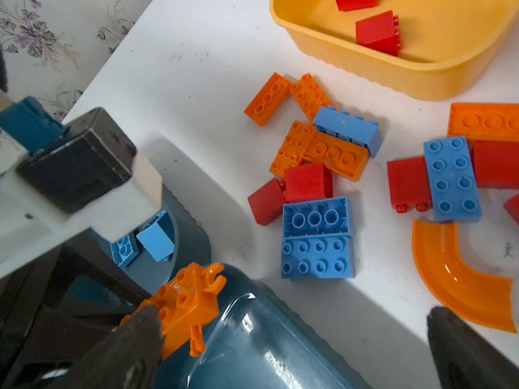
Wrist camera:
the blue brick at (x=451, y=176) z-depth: 21.9 centimeters.
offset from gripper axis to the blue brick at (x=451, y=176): Right 13.0 centimeters / down 2.1 centimeters.
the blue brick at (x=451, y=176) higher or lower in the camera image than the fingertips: Higher.
